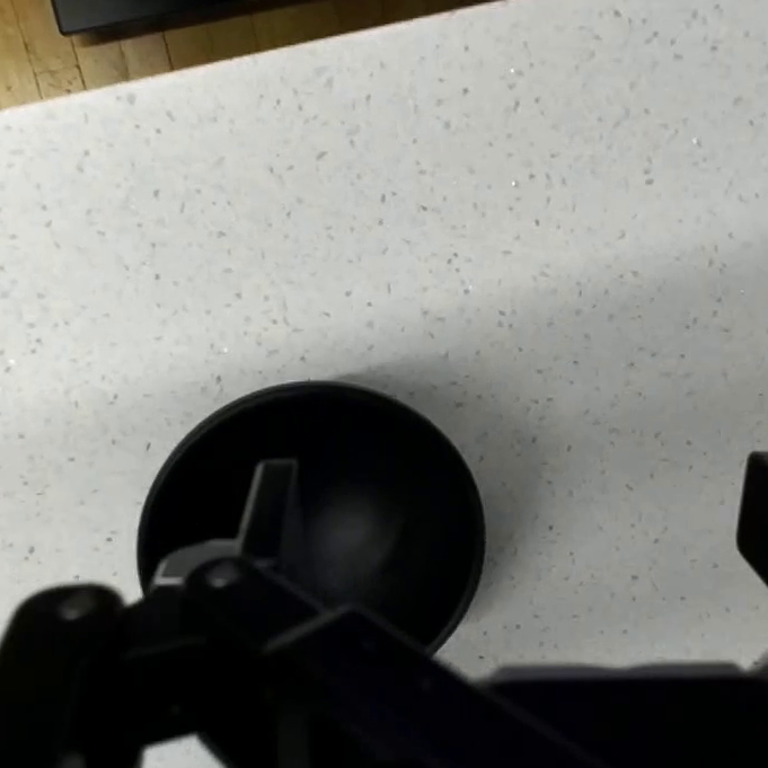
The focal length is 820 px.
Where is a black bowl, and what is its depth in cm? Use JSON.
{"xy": [390, 509], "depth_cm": 34.0}
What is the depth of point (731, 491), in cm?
37.5
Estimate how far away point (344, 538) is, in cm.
34.5
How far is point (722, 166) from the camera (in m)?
0.34
